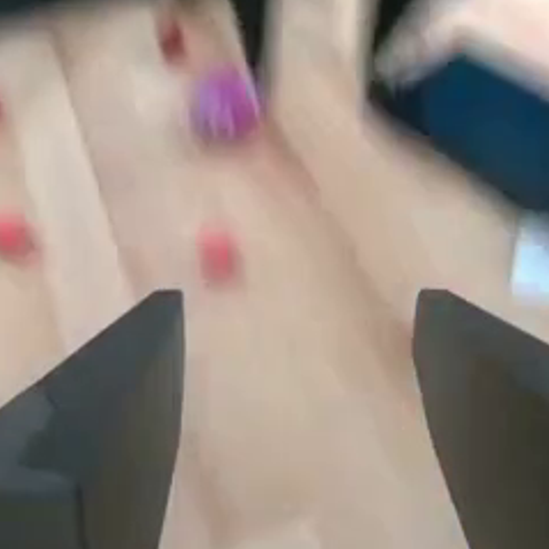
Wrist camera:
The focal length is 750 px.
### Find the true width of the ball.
0.050 metres.

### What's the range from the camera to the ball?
0.533 metres.

